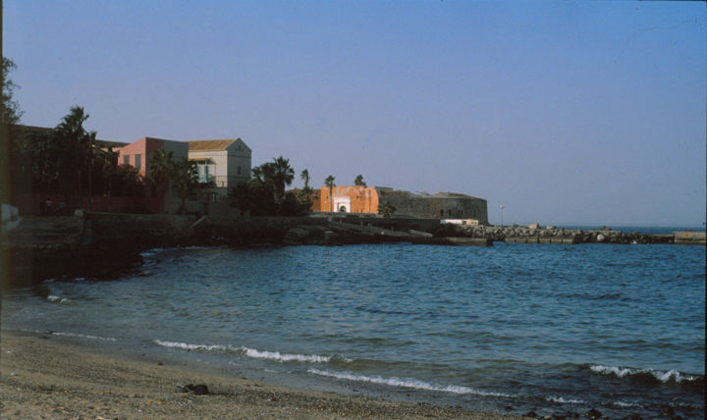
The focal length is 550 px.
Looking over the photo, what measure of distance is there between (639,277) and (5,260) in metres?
37.4

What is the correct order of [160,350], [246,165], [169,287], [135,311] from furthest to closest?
[246,165], [169,287], [135,311], [160,350]

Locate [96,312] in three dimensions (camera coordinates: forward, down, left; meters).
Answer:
(17.59, 3.30, 8.25)

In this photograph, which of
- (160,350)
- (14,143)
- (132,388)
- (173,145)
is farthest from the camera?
(173,145)

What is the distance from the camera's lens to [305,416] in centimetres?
728

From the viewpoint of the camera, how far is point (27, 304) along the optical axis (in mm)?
18469

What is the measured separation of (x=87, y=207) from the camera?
4853cm

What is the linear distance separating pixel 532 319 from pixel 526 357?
245 inches

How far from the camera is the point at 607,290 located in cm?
2831

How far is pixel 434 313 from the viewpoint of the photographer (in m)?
19.3

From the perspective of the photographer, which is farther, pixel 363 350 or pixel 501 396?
pixel 363 350

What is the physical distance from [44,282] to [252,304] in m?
12.4

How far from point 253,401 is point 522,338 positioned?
914 cm

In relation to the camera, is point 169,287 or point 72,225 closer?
point 169,287

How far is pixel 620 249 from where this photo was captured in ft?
240

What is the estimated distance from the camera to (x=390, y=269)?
131 feet

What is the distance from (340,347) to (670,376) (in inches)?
274

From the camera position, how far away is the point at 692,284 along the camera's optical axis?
31.8 meters

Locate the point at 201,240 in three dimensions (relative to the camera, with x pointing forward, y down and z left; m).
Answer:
(57.50, 3.25, 15.93)

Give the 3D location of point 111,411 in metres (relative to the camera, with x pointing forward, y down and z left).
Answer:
(6.61, 2.44, 2.92)

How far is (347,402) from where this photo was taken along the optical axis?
27.7 feet

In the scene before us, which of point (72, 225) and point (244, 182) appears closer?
point (72, 225)

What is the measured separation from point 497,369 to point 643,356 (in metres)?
4.25
